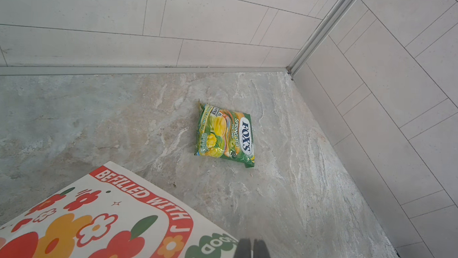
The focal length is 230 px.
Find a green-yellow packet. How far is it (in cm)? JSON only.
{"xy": [223, 127], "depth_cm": 53.2}
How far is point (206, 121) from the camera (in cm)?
51.9
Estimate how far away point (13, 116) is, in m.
0.380
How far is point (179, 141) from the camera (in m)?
0.499
